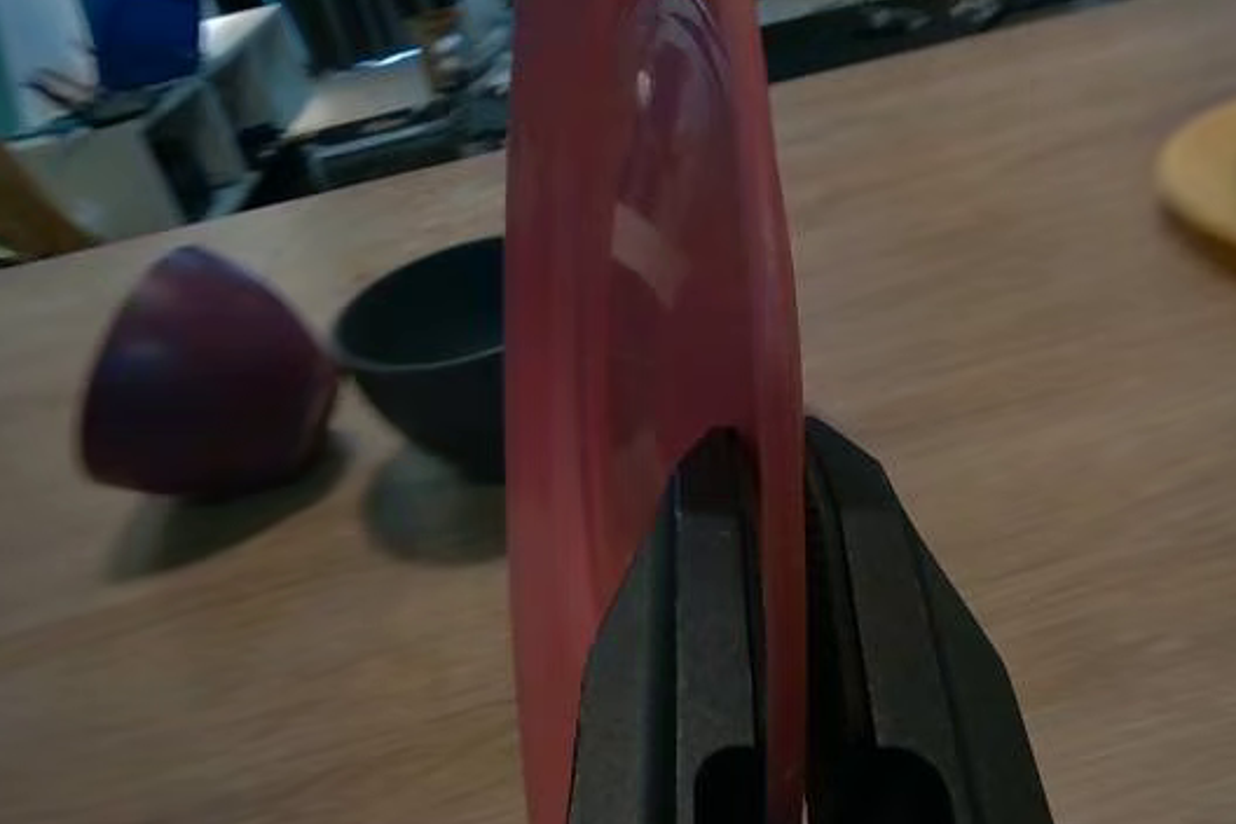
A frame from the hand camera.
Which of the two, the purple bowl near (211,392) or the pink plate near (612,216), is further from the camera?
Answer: the purple bowl
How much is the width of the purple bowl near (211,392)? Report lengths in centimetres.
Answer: 7.6cm
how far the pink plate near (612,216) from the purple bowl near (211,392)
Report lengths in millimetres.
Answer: 197mm
